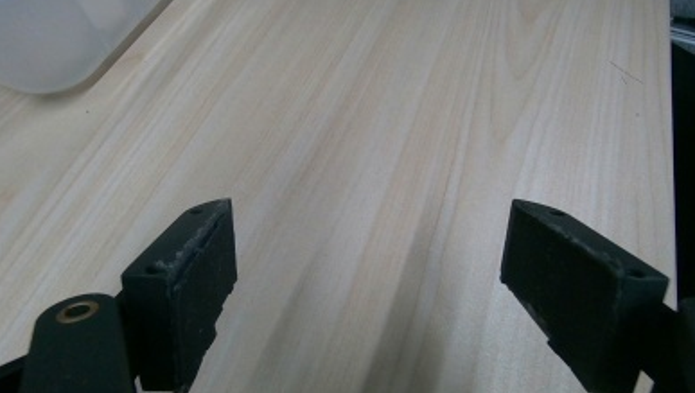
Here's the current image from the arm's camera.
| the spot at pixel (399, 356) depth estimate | 126 millimetres. |
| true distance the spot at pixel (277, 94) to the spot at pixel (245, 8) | 61 millimetres. |
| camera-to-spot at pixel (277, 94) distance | 174 millimetres. |
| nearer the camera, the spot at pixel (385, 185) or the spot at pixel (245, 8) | The spot at pixel (385, 185). |
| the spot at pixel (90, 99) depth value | 168 millimetres. |
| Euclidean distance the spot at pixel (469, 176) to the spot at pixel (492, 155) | 16 millimetres. |
